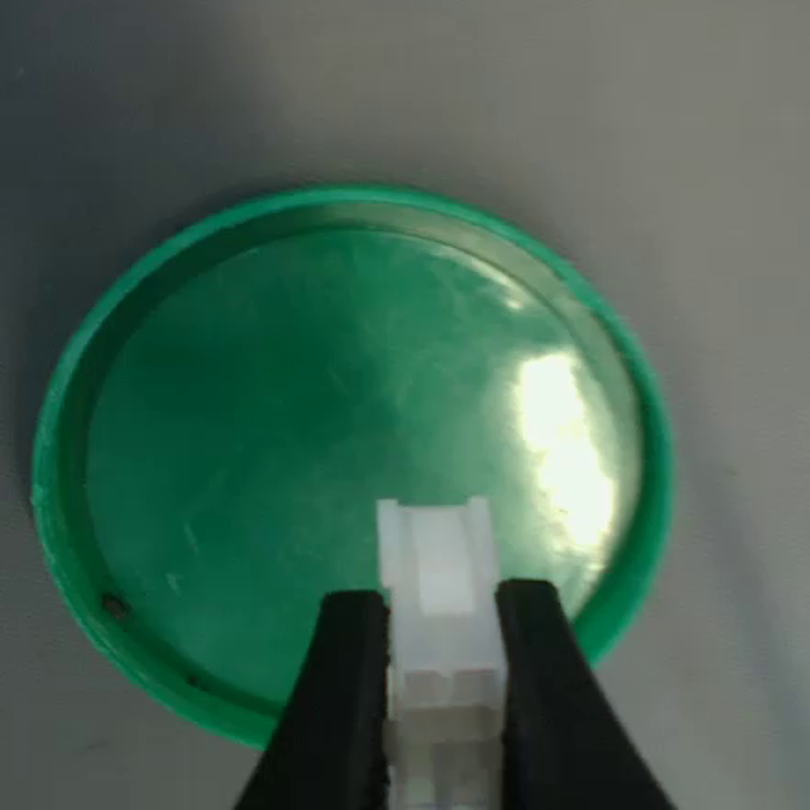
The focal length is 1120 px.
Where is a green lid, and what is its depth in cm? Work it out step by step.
Location: (328, 352)
Endpoints: (40, 529), (648, 370)
Size in the image = √((648 - 40)² + (529 - 370)²) = 628 px
Actual size ≈ 8.6 cm
Distance from the camera = focal length · actual size / size in the image = 1120 · 8.6 / 628 = 15.3 cm
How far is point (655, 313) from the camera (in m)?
0.15
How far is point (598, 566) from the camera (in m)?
0.17
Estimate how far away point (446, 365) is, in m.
0.15
